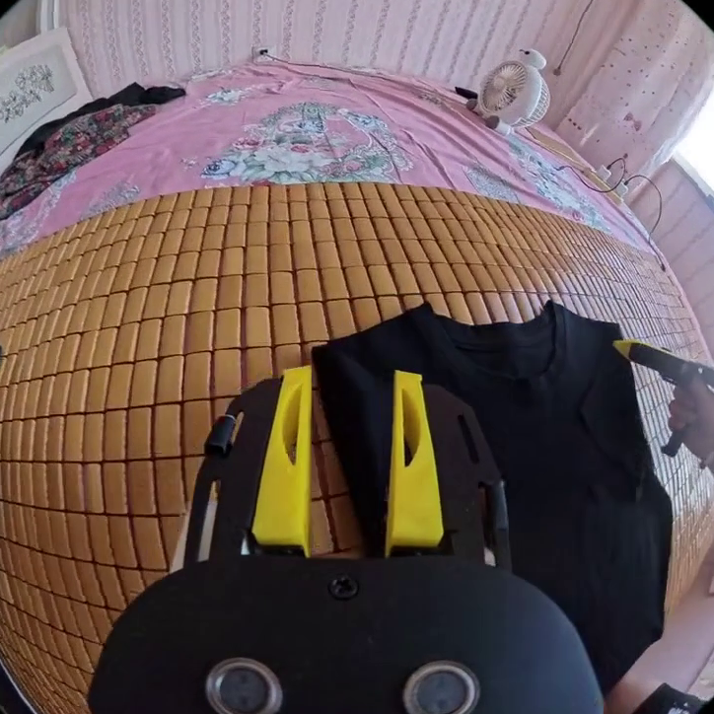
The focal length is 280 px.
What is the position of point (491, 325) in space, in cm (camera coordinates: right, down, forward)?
(13.3, -3.1, 25.5)

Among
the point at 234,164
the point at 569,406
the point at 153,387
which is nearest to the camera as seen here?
the point at 153,387

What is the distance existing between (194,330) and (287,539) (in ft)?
0.652

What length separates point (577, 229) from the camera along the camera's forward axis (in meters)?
0.424

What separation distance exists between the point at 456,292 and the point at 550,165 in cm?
74.0

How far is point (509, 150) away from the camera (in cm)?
52.7

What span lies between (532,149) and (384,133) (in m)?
0.544

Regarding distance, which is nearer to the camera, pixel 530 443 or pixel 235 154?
pixel 530 443

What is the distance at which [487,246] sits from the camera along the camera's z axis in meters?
0.318

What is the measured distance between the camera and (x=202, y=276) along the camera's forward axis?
22.9 cm

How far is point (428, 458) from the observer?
0.078 m

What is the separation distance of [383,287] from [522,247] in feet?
0.804

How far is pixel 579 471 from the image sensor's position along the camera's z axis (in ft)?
0.682

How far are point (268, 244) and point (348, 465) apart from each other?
22.4 centimetres

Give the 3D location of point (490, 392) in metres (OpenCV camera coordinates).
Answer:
(0.117, 0.031, 0.225)

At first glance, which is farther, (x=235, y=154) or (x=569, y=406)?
(x=235, y=154)

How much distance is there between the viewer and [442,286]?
0.888 ft

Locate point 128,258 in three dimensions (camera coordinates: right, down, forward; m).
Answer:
(-0.240, -0.106, 0.222)

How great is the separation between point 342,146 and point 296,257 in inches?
10.99

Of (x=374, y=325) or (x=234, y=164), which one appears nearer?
(x=374, y=325)

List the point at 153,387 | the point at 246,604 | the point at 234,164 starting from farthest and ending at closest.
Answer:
the point at 234,164, the point at 153,387, the point at 246,604

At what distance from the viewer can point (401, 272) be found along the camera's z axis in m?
0.269

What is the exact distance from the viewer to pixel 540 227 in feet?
1.243
